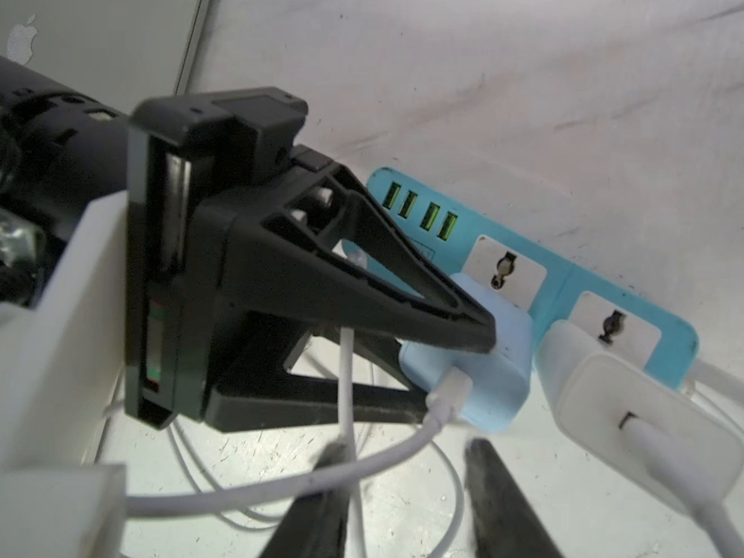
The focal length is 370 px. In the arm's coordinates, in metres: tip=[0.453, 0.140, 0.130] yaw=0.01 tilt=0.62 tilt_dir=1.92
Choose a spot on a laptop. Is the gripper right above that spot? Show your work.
Laptop: at (85, 0)
Where the gripper would land: (405, 464)
Gap right in the picture: about -0.264 m
Gap up in the picture: about 0.239 m
Picture right, in the arm's axes = (cos(yaw), sin(yaw)) = (cos(0.01), sin(0.01)) = (1.000, 0.010)
Picture up, in the arm's axes = (-sin(yaw), cos(yaw)) = (-0.010, 1.000)
Move = gap right * picture right + gap up * picture up = -0.264 * (1.000, 0.010) + 0.239 * (-0.010, 1.000) = (-0.266, 0.236) m
Goal = tip + move = (0.453, 0.140) + (-0.266, 0.236) = (0.187, 0.376) m
Distance to move = sqrt((-0.266)^2 + 0.236^2) = 0.356 m
Lined up (within 0.02 m)? 0.356 >= 0.02, so no
